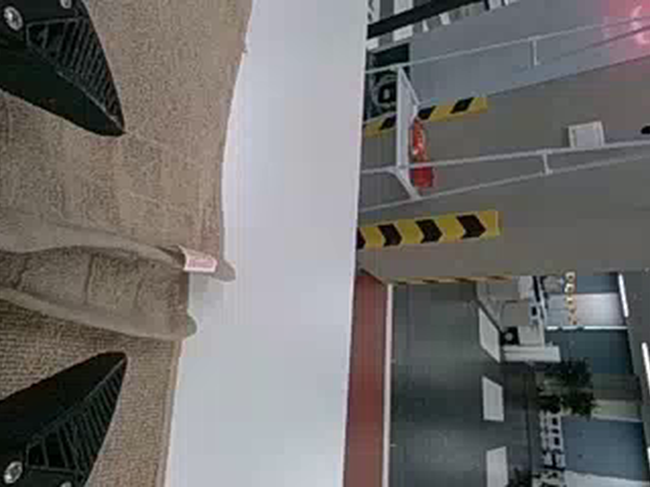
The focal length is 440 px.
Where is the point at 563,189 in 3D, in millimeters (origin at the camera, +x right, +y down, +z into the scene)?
(975, -221, 1858)

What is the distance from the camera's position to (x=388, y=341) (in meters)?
3.019

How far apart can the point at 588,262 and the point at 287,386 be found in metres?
2.328

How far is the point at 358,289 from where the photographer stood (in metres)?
2.647

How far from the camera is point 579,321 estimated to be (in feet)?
40.050

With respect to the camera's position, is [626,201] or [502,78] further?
[502,78]

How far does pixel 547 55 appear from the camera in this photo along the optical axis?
82.51 inches

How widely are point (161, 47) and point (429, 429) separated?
3.888 meters

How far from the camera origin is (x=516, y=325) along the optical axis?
25.836 ft

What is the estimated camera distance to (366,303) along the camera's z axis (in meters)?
2.750

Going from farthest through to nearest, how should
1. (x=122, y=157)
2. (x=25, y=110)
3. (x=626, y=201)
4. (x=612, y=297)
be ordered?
1. (x=612, y=297)
2. (x=626, y=201)
3. (x=122, y=157)
4. (x=25, y=110)

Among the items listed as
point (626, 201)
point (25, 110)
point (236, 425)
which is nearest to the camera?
point (25, 110)

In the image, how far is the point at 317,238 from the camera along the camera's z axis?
418 millimetres

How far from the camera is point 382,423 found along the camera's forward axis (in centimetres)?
277.9

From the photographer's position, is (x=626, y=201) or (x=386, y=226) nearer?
(x=626, y=201)

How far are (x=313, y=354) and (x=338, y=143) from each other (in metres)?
0.227

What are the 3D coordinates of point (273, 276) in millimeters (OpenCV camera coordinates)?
(-41, 27, 348)

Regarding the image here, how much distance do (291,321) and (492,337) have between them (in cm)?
737.4

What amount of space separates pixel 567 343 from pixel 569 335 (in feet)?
0.760

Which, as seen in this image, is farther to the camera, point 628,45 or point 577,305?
point 577,305

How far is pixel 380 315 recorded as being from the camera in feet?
9.639

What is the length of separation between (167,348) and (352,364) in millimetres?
2363

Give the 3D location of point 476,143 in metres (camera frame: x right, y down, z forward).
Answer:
(0.708, -0.473, 2.113)
